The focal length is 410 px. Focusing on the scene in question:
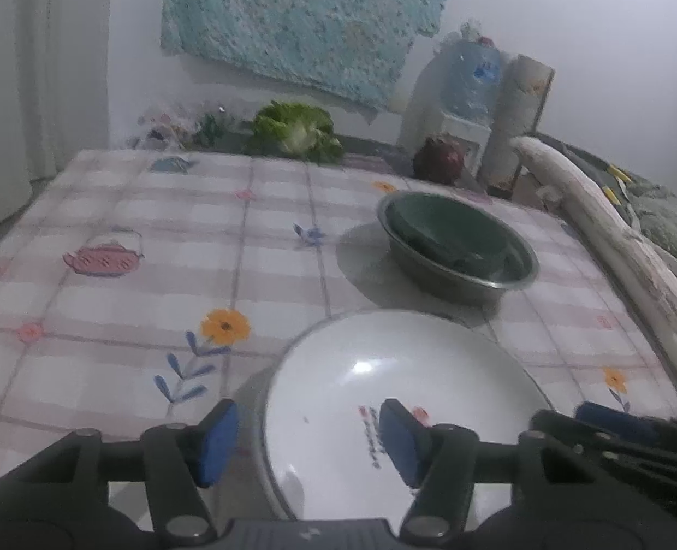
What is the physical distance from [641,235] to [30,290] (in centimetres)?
81.5

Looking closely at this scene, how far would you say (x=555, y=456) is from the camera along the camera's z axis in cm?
8.0

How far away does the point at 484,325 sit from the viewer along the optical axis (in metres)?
0.351

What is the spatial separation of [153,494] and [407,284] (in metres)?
0.327

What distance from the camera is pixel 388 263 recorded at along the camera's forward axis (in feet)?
1.304

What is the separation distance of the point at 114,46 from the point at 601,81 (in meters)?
2.528

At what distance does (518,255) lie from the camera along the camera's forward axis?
15.47 inches

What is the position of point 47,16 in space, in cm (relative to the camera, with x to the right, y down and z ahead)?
(-107.4, -104.6, 102.5)

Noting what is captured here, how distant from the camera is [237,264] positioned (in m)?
0.346

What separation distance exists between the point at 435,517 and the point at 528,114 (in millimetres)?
2269

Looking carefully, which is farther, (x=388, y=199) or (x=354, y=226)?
(x=354, y=226)

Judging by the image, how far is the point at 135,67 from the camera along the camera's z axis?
5.062 ft

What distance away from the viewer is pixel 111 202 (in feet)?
1.283

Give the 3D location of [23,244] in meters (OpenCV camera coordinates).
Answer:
(-0.301, -0.037, 0.307)

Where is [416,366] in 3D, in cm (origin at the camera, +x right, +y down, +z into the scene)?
(5.3, 6.0, 26.3)

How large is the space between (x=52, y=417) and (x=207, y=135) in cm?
183.0

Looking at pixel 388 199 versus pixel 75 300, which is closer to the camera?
pixel 75 300

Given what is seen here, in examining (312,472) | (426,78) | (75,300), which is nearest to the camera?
(312,472)

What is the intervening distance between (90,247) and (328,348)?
0.801 ft

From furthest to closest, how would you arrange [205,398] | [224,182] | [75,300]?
[224,182] > [75,300] > [205,398]

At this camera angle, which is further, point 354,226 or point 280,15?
point 280,15

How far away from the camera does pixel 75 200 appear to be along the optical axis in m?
0.383

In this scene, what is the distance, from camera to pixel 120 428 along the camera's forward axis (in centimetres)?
19.7
